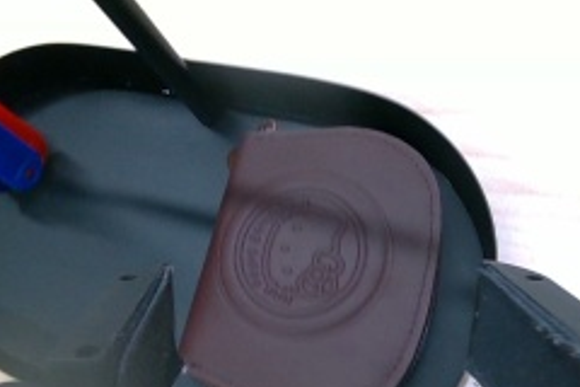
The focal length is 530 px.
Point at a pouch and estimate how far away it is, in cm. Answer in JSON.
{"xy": [315, 289], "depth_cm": 18.4}
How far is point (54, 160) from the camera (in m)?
0.278
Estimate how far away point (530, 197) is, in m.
0.199
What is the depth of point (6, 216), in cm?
27.6
